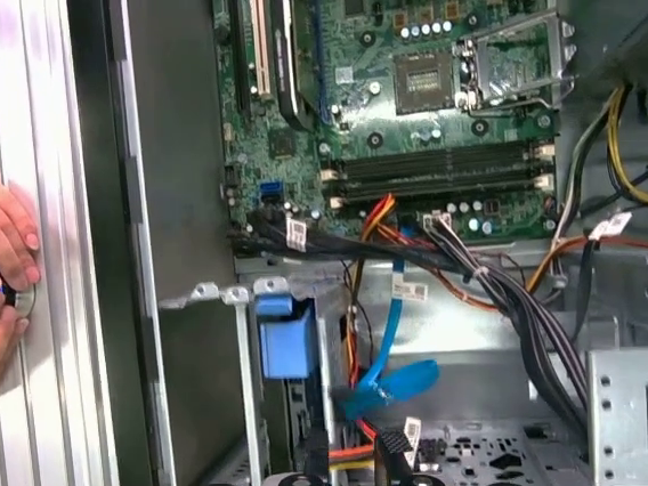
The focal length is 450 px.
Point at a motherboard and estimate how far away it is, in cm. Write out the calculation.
Pixel: (356, 102)
Edges: (223, 121), (556, 121)
Size in pixels = 556 - 223 = 333 px
Real size ≈ 24.6 cm
Distance from the camera = focal length · real size / size in pixels = 450 · 24.6 / 333 = 33.2 cm
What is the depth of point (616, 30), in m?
0.230
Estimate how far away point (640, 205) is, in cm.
30.2
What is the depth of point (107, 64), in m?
0.205
